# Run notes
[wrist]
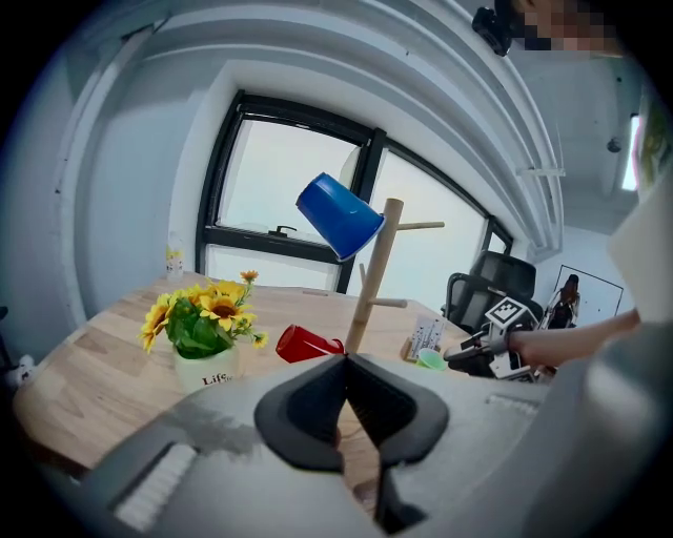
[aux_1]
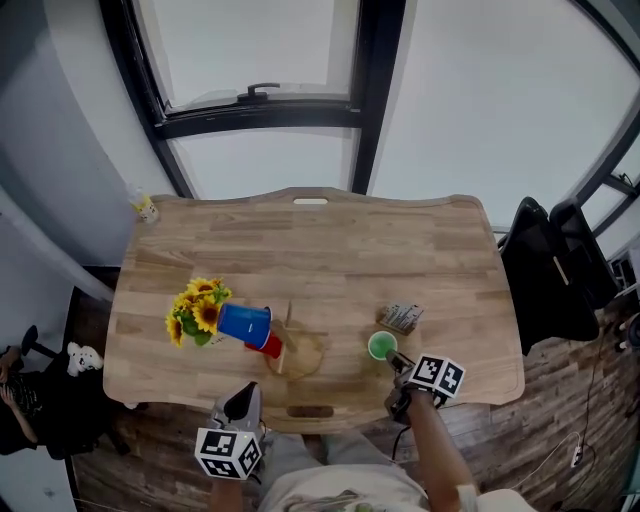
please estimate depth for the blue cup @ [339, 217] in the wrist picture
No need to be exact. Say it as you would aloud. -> six inches
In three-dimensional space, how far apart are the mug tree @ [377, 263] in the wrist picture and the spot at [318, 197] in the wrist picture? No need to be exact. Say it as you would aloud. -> four inches
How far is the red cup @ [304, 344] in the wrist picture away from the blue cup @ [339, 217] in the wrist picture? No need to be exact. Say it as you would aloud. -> six inches
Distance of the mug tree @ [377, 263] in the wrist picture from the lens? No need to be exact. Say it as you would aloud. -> seven inches
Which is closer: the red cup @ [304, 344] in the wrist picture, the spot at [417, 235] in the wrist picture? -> the red cup @ [304, 344] in the wrist picture
